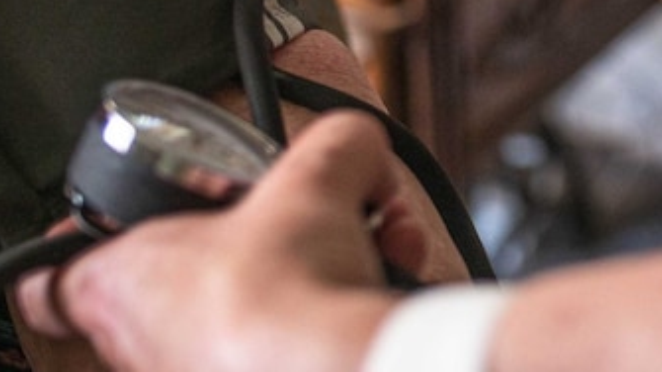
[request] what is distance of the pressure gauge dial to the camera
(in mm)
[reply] I'd estimate 732 millimetres.
